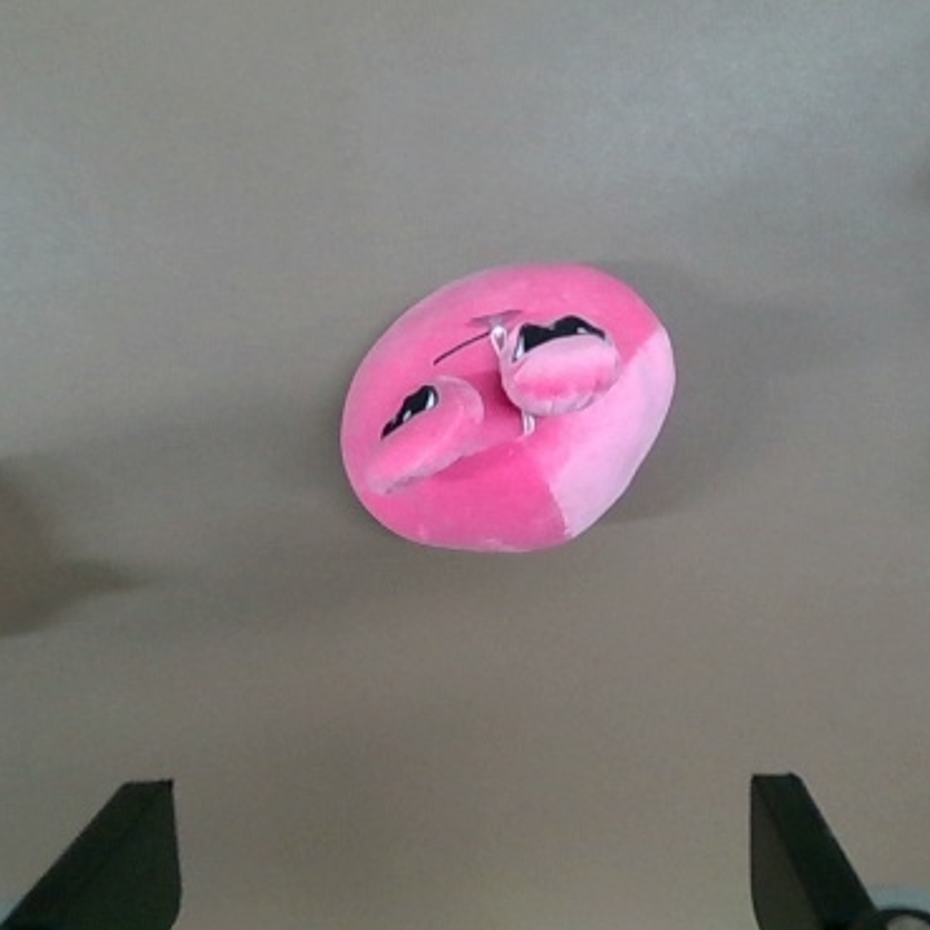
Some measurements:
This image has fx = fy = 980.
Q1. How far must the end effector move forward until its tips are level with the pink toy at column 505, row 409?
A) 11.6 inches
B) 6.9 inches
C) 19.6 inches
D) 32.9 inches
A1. A) 11.6 inches

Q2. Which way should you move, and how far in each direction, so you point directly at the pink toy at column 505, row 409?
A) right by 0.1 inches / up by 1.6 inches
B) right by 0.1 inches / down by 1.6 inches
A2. A) right by 0.1 inches / up by 1.6 inches

